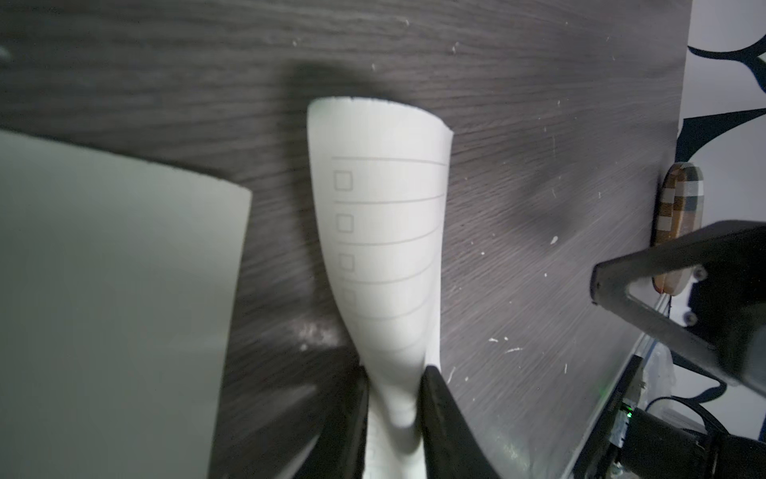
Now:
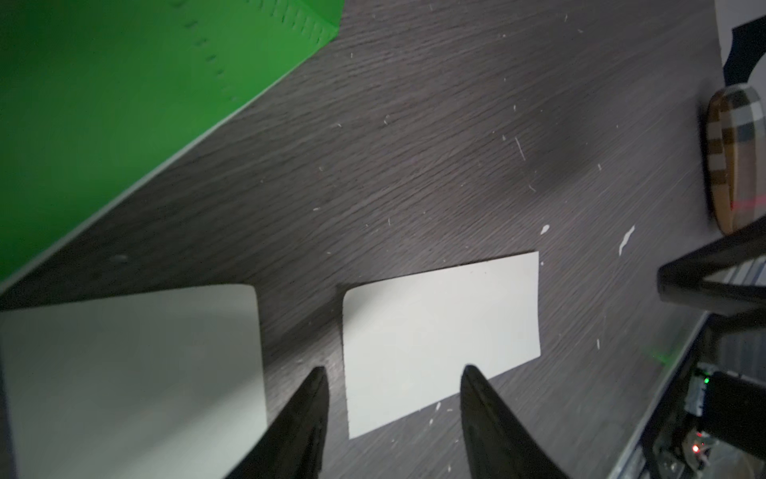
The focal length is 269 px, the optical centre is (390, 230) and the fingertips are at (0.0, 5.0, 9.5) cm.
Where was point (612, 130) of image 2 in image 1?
[612, 165]
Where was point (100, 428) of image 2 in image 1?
out of view
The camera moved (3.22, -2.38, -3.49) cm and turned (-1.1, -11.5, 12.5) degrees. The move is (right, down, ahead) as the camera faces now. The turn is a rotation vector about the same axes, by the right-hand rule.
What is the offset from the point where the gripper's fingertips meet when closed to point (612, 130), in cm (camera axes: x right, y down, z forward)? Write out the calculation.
In image 1: (612, 165)
Lens distortion: small
With the camera's turn undone = (612, 165) rotated by (1.1, 11.5, -12.5) degrees = (698, 81)
Disparity in x = 698 - 612 = 86 px
Pixels from centre = 698 - 390 = 308 px
Depth = (focal length * move right - pixels from centre * move ahead) / disparity = (269 * 3.22 - 308 * (-3.49)) / 86 = (866.18 - (-1074.92)) / 86 = 1941.1 / 86 = 22.6 cm
Right of the camera ~ 18.7 cm
Down from the camera ~ -7.8 cm
From the fingertips = (right, down, depth) - fingertips = (18.7, -7.8, 22.6) - (0.0, 5.0, 9.5) = (18.7, -12.8, 13.1) cm
Between the fingers? no
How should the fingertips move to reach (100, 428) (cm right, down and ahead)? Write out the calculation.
In image 1: out of view, so can't triangulate
Depth by eye ~ 8.9 cm
Right of the camera ~ -9.6 cm
Down from the camera ~ 6.1 cm
From the fingertips = (right, down, depth) - fingertips = (-9.6, 6.1, 8.9) - (0.0, 5.0, 9.5) = (-9.6, 1.1, -0.6) cm
Between the fingers? no
